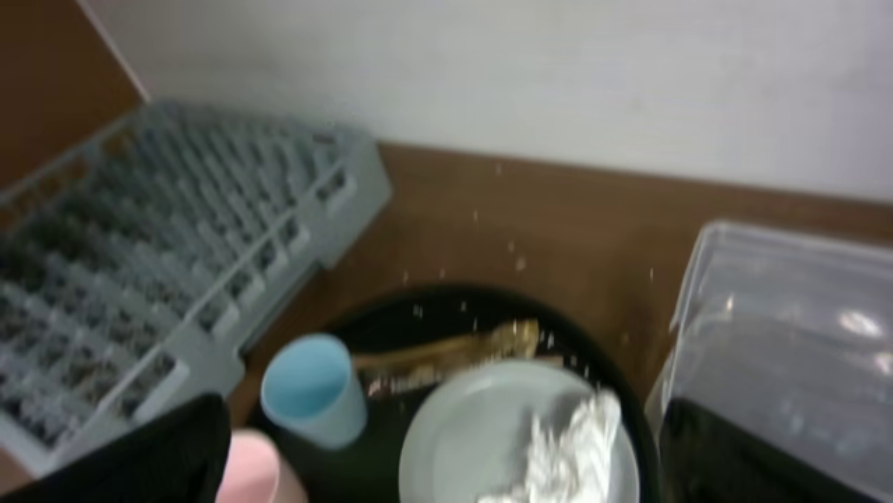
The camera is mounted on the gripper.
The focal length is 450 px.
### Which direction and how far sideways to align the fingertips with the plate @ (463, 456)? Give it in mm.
17 to the right

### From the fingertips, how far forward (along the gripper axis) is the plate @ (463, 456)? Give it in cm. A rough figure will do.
20

